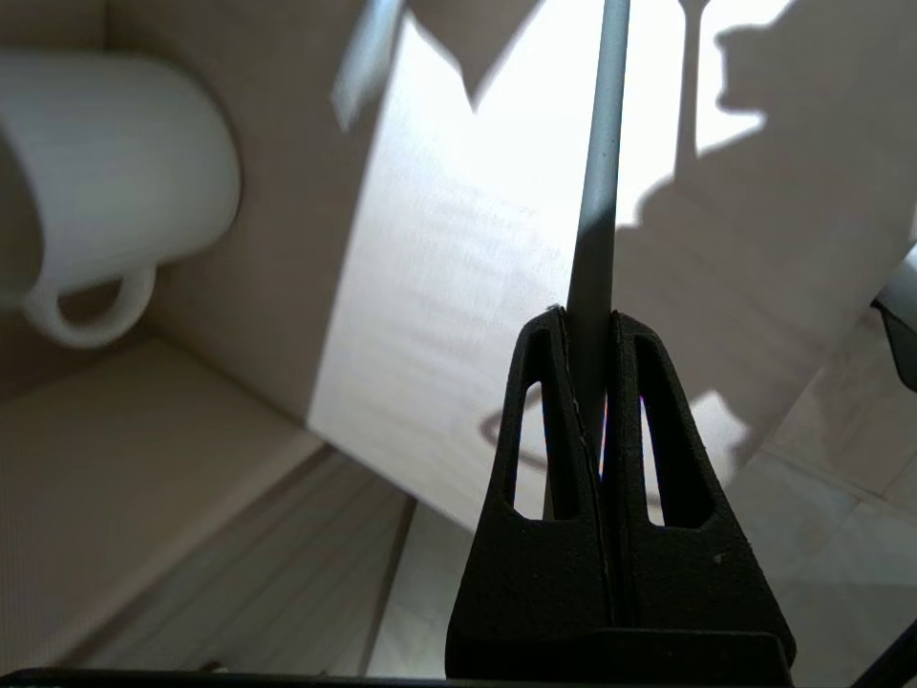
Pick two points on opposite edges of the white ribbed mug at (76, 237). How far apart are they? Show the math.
Actual size ≈ 12.5 cm
Edges: (74, 347), (81, 54)
Size in the image = √((81 − 74)² + (347 − 54)²) = 293 px
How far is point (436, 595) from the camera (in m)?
1.662
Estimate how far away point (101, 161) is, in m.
0.228
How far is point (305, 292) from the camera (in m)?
0.307
